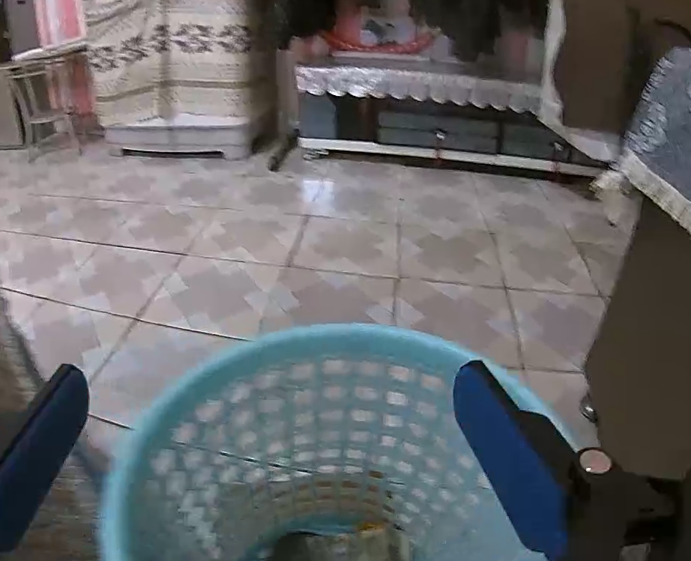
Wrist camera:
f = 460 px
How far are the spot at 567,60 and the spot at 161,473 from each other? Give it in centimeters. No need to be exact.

162 cm

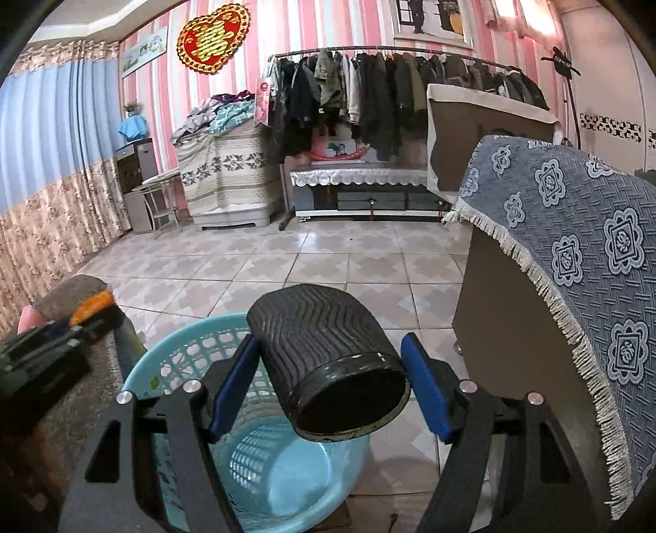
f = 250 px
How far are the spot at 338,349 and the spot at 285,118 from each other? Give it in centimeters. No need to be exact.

169 cm

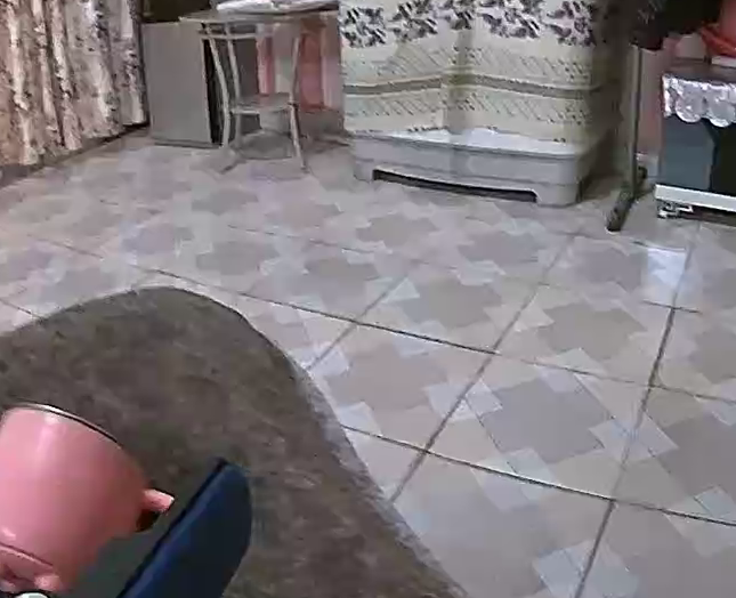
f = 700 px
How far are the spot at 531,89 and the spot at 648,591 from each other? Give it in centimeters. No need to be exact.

138 cm

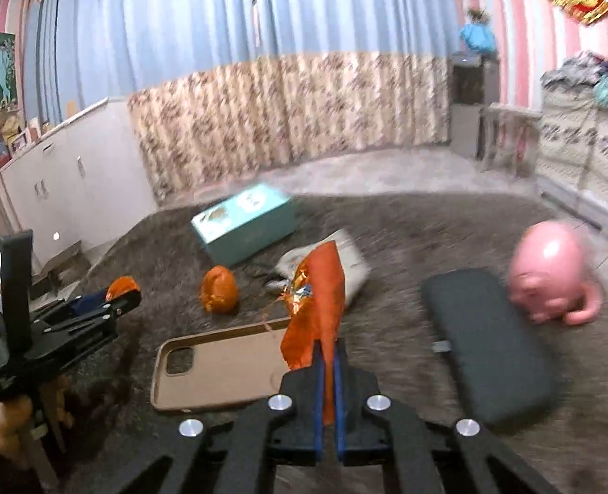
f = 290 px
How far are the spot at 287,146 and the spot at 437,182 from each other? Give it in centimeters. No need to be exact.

122 cm

